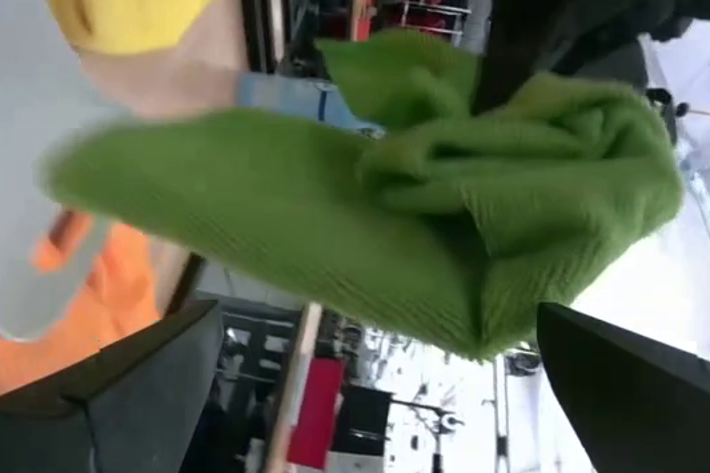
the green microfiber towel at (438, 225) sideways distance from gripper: right by 2.1 centimetres
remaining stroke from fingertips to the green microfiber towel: 3.1 centimetres
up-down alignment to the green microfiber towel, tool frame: up by 1.3 centimetres
